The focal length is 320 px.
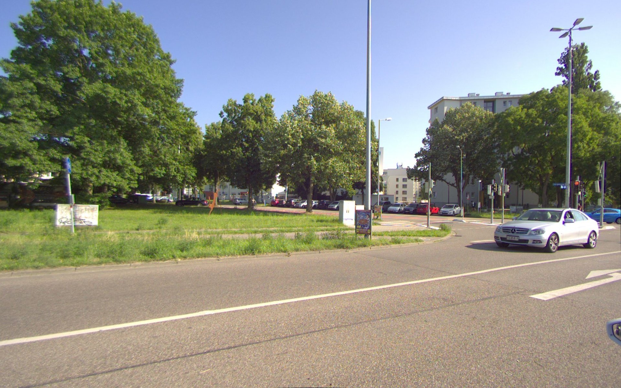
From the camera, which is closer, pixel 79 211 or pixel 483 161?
pixel 79 211

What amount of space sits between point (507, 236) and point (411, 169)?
47631mm

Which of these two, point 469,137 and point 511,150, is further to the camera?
point 511,150

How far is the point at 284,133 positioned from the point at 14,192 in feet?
108

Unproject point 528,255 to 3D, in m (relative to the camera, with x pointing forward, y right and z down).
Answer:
(8.95, 6.06, 1.61)

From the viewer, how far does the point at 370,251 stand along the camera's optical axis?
975 cm

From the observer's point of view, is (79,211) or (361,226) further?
(79,211)

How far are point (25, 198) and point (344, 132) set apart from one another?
37.3 meters

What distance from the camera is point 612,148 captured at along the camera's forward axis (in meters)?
39.1

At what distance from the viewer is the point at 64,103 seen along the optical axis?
32.9 metres

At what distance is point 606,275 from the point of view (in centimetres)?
657

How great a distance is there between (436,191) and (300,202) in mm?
31850

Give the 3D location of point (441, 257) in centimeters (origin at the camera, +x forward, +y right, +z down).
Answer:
(861, 347, 160)

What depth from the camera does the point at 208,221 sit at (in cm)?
1859

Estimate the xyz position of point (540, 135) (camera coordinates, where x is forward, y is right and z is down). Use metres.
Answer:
(48.96, 35.05, -9.02)

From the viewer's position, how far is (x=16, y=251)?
7235mm

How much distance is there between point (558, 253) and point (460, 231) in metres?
7.27

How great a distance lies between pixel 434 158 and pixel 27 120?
5159cm

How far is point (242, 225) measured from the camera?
1799 centimetres

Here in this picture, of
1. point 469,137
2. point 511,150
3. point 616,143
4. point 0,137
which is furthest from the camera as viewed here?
point 511,150

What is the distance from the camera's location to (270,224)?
1872 centimetres

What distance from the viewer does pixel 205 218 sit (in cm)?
2047

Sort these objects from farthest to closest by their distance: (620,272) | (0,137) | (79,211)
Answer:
1. (0,137)
2. (79,211)
3. (620,272)
